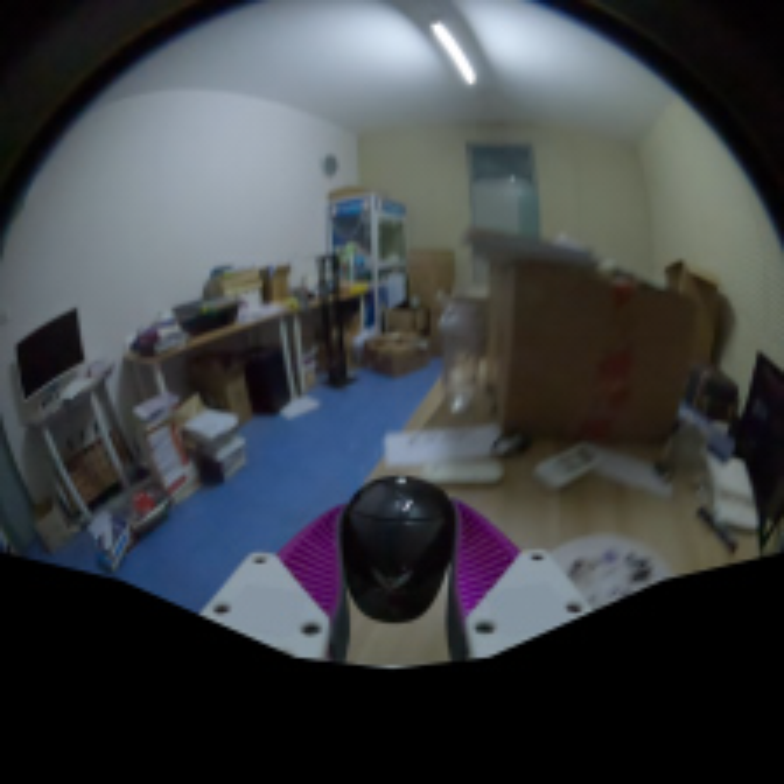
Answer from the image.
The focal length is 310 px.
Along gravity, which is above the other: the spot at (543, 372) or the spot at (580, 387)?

It's the spot at (543, 372).

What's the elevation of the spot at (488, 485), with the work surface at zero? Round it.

Its height is 0 centimetres.

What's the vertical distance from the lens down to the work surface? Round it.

It's 30 centimetres up.

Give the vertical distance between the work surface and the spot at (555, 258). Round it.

Its height is 33 centimetres.

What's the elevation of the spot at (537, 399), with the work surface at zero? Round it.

It's 8 centimetres up.

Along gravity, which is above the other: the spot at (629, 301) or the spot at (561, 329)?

The spot at (629, 301) is higher.

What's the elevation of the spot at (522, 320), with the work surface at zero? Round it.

Its height is 22 centimetres.

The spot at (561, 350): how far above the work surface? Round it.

It's 18 centimetres up.

